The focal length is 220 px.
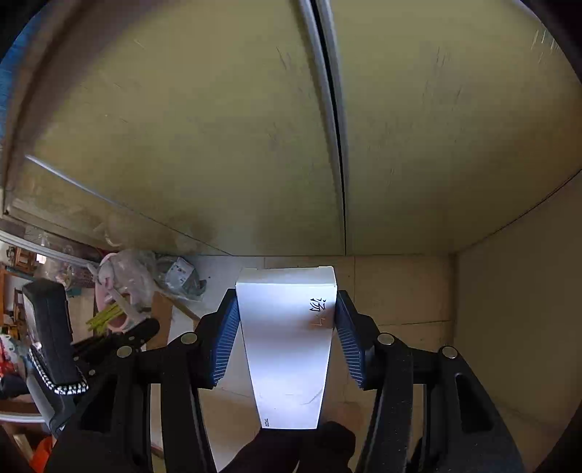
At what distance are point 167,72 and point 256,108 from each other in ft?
0.180

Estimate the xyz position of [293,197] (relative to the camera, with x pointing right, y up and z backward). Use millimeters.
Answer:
(9, 45, -229)

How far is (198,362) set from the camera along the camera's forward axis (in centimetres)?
6.4

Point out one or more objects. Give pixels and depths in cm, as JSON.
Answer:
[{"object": "white carton", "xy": [287, 349], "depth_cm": 11.5}]

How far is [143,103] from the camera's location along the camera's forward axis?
0.094 metres

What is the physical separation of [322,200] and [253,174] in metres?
0.082

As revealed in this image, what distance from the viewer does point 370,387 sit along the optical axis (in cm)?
5.9

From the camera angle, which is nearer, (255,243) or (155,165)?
(155,165)

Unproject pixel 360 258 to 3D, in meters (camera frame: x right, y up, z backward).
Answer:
(0.211, -0.050, -0.598)

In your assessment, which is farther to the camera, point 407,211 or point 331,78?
point 407,211

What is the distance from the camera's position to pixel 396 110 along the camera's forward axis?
0.320 feet

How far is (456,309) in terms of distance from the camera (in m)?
0.460

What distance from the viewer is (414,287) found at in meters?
0.537

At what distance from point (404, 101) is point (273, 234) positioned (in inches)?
12.66

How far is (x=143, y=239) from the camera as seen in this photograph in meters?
0.477

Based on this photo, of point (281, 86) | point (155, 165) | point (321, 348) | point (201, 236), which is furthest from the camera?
point (201, 236)

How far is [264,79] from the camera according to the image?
0.294 feet

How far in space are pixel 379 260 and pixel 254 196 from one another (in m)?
0.468
